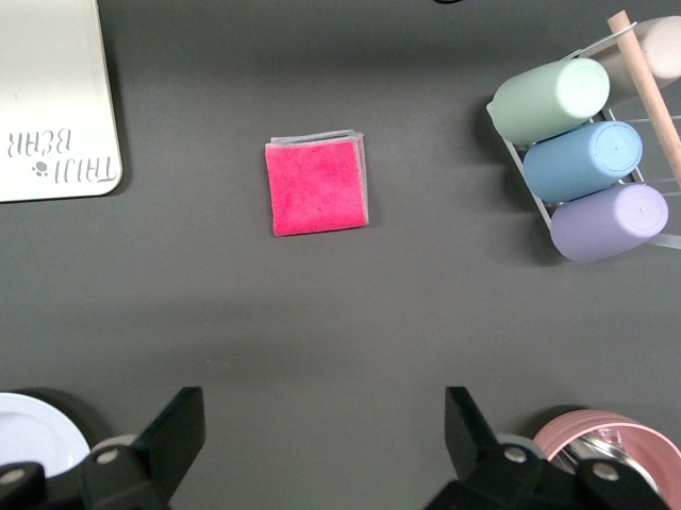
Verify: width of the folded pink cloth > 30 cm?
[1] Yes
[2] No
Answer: [2] No
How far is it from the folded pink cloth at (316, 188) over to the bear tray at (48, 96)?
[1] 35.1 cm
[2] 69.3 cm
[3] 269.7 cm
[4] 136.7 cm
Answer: [1] 35.1 cm
